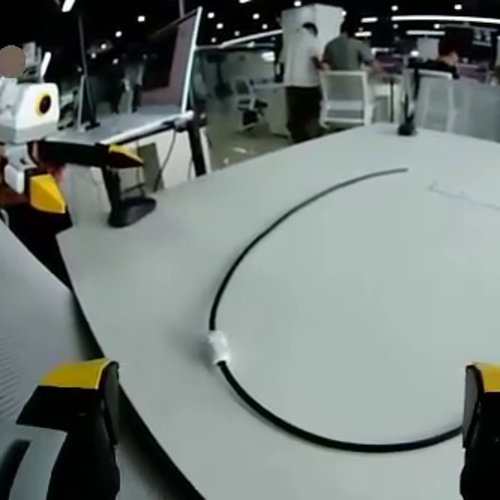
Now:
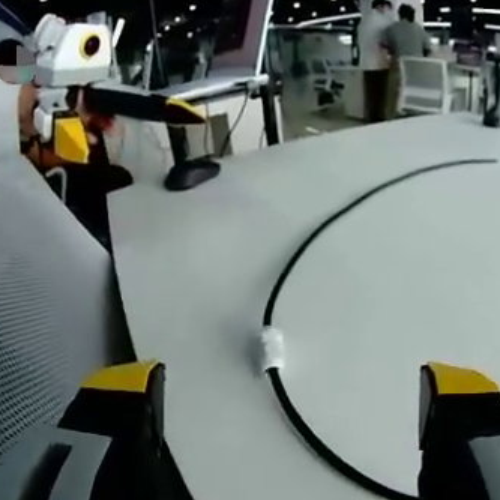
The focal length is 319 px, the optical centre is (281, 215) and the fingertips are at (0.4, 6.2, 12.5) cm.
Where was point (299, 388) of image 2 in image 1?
[245, 374]
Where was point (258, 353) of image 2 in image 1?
[208, 351]
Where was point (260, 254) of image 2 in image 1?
[200, 273]
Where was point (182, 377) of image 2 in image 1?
[150, 377]
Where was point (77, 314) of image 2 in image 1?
[56, 344]
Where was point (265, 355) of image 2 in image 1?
[213, 352]
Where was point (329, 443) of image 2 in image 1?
[277, 413]
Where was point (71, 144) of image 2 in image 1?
[50, 199]
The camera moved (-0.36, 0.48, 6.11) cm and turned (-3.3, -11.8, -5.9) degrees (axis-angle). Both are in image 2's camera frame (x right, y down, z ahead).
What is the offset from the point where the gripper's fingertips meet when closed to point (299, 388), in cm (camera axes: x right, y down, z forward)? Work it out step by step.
In image 1: (245, 374)
Lens distortion: large, but it has little effect on this depth
Corrected for the turn = (245, 374) rotated by (3.3, 11.8, 5.9) degrees = (296, 350)
Disparity in y = 350 − 388 = -38 px
Pixels from centre = 350 − 215 = 135 px
Depth = (focal length × move down − pixels from centre × move ahead) ÷ disparity = (319 × 0.48 − 135 × 6.11) ÷ (-38) = (153.12 − 824.85) ÷ (-38) = -671.73 ÷ (-38) = 17.7 cm
Right of the camera ≈ 1.1 cm
Down from the camera ≈ 10.8 cm
From the fingertips = (right, down, depth) − fingertips = (1.1, 10.8, 17.7) − (0.4, 6.2, 12.5) = (0.7, 4.6, 5.2) cm
Between the fingers? no
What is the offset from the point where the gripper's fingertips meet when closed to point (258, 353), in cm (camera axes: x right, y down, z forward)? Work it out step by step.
In image 1: (208, 351)
Lens distortion: too large to triangulate
Estimated depth ≈ 20.8 cm
Right of the camera ≈ -1.6 cm
Down from the camera ≈ 9.7 cm
From the fingertips = (right, down, depth) − fingertips = (-1.6, 9.7, 20.8) − (0.4, 6.2, 12.5) = (-2.0, 3.5, 8.3) cm
Between the fingers? no
